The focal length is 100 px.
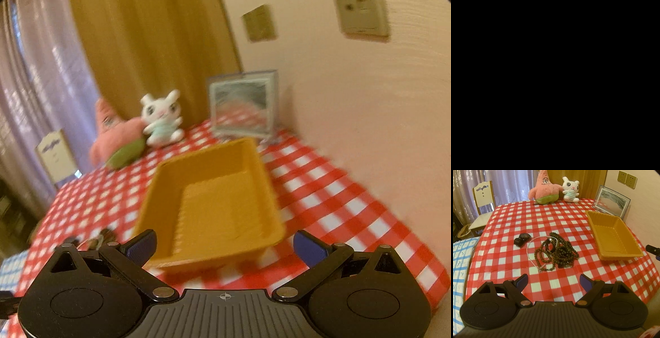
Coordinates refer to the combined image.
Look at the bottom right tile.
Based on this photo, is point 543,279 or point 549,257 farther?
point 549,257

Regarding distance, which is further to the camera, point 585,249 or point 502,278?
point 585,249

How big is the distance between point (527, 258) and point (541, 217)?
0.843 ft

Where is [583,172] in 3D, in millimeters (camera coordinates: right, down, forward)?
(212, -571, 493)

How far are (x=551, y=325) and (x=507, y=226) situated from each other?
0.467 m

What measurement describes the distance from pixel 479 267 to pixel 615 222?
25.72 inches

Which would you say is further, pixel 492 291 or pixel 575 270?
pixel 575 270

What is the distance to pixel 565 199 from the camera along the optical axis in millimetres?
554

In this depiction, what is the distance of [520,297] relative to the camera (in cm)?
6.5

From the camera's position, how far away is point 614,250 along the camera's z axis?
1.131 feet

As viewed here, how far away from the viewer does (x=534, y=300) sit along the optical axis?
0.749 feet

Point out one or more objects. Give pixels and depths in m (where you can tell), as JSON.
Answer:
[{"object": "thin silver chain", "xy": [527, 248]}, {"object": "empty yellow tray", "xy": [595, 221], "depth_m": 0.432}, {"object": "chair", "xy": [483, 199], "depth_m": 1.026}, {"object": "black watch", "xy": [522, 238], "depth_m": 0.342}, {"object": "blue checked cloth", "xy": [460, 260]}, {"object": "white bunny plush", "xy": [571, 189], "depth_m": 0.523}]

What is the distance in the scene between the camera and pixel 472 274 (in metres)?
0.250

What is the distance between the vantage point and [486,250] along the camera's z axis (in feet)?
1.060

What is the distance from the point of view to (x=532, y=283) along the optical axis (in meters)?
0.261

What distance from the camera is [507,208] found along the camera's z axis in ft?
1.760

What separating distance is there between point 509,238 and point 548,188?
365mm

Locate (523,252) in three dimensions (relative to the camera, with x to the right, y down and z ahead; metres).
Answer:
(-0.105, 0.004, 0.327)
